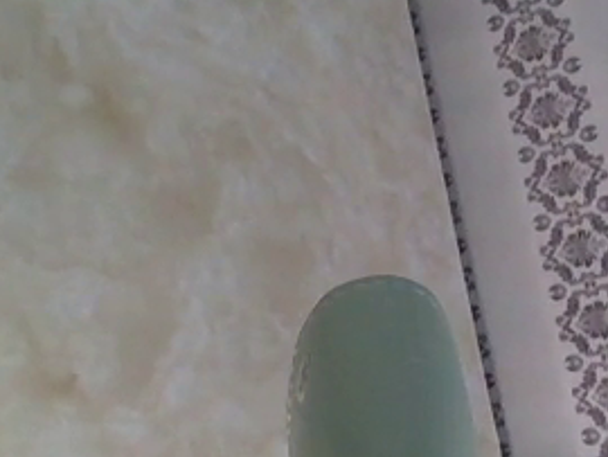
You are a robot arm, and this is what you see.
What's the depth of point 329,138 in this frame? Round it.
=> From the viewpoint of this photo, point 329,138 is 58cm away.
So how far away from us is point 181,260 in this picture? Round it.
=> Seen from the camera, point 181,260 lies at a depth of 43cm.
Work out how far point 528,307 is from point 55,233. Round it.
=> Measured point to point, point 528,307 and point 55,233 are 46cm apart.
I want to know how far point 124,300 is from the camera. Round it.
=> From the lens, point 124,300 is about 40cm away.
